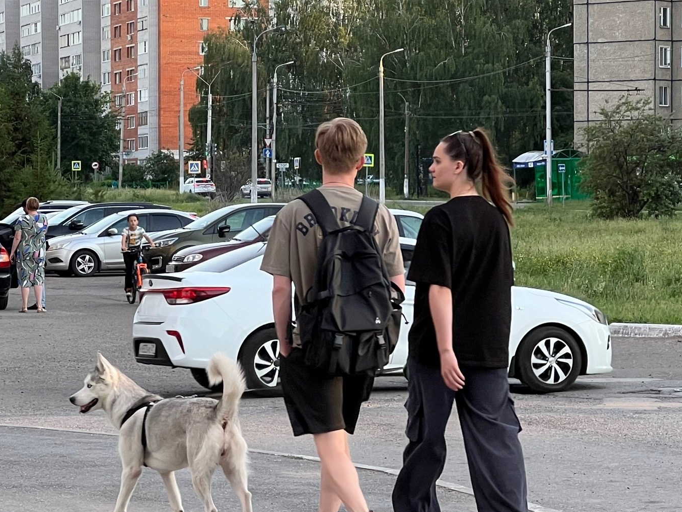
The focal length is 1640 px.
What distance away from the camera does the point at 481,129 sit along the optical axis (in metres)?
7.56

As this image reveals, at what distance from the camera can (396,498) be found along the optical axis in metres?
8.04

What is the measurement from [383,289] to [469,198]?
2.41 ft

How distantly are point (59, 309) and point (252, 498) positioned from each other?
1963 centimetres

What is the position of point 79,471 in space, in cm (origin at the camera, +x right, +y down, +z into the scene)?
(-168, 139, 1047)

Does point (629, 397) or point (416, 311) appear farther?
point (629, 397)

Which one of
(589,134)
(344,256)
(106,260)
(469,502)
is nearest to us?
(344,256)

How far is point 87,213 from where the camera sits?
4375cm

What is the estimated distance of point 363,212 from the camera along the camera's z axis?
7.21 metres

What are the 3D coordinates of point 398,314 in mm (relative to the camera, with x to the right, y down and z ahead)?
(263, 265, 7437)

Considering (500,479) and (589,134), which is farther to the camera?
(589,134)

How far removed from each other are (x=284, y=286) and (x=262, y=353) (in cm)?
796

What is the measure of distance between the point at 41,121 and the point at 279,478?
42.1 metres

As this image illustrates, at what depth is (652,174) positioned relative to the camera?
62.3 m

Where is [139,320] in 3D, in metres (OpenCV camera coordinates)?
(-1.88, 0.60, 15.26)

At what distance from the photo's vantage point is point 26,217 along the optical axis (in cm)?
2724

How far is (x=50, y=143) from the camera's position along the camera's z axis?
5242cm

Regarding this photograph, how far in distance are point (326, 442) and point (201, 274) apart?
7.93 metres

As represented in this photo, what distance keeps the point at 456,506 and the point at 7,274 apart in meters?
20.5

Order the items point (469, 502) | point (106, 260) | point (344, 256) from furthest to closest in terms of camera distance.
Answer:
point (106, 260)
point (469, 502)
point (344, 256)

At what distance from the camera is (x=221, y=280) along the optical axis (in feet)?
49.3

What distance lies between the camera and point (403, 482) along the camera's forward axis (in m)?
8.00

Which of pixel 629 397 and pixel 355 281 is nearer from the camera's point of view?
pixel 355 281
